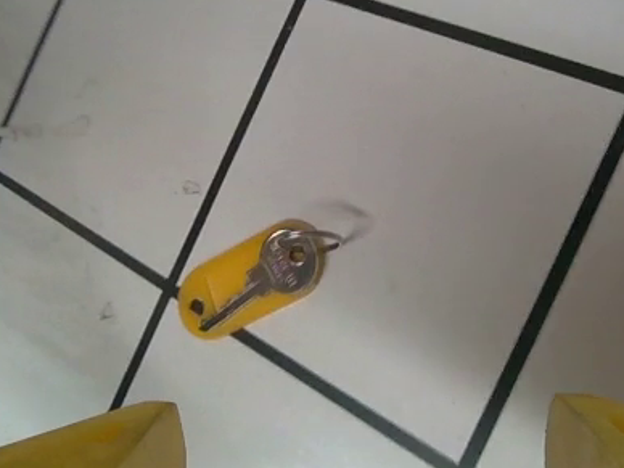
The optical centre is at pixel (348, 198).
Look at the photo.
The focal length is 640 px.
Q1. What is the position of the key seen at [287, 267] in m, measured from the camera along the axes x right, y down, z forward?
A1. -0.017, 0.019, 0.176

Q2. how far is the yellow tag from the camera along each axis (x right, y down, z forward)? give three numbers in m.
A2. -0.038, 0.024, 0.185

